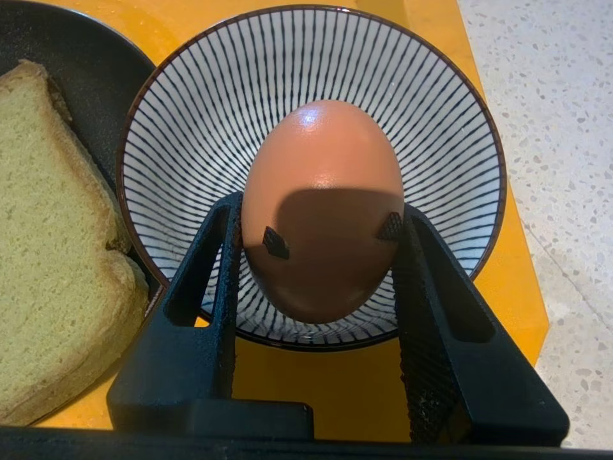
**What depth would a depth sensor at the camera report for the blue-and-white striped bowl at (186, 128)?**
About 6 inches.

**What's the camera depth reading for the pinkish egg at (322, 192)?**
About 4 inches.

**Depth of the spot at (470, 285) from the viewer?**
About 4 inches.

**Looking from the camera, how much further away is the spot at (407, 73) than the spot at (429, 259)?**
About 2 inches.

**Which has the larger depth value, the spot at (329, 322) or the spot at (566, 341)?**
The spot at (566, 341).

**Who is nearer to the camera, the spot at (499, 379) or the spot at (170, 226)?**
The spot at (499, 379).

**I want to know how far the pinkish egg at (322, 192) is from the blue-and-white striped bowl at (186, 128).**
About 3 inches.

